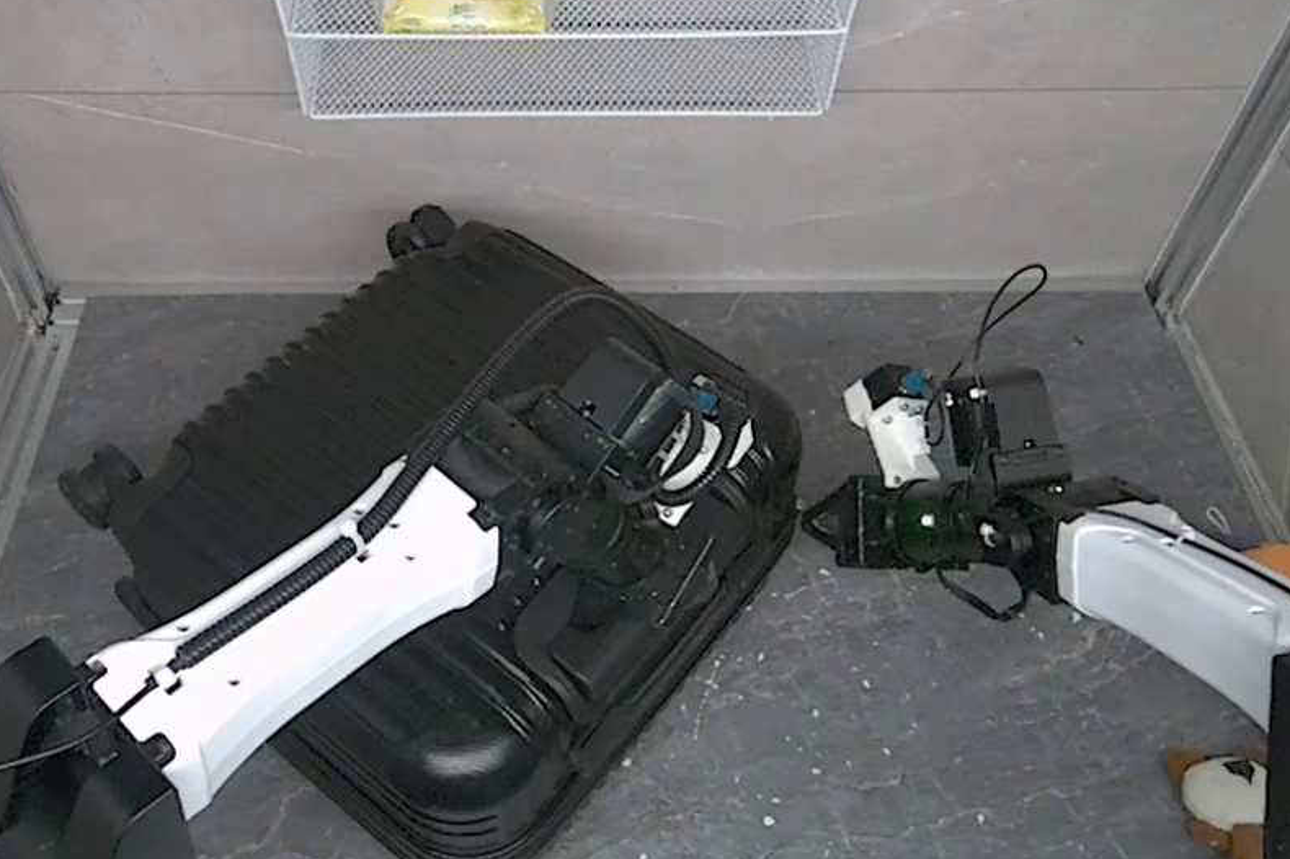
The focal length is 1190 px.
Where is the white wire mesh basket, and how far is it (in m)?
(647, 8), 0.913 m
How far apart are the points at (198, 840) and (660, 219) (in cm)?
71.8
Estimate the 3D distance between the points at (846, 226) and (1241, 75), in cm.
36.8
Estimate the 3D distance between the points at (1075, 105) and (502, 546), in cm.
82.0
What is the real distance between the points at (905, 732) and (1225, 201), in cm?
63.4
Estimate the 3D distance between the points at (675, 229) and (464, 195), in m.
0.22
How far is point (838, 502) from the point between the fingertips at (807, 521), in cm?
4.6
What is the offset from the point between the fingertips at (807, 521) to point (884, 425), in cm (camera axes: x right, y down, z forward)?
4.1, -7.8, -6.7
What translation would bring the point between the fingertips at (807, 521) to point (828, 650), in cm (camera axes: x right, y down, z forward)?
2.5, 10.9, 3.3
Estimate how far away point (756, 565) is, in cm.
83.8
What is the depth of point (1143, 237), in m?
1.23
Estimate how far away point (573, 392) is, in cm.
63.2
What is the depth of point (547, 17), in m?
0.90
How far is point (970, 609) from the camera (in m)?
0.83
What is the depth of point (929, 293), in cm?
123.5
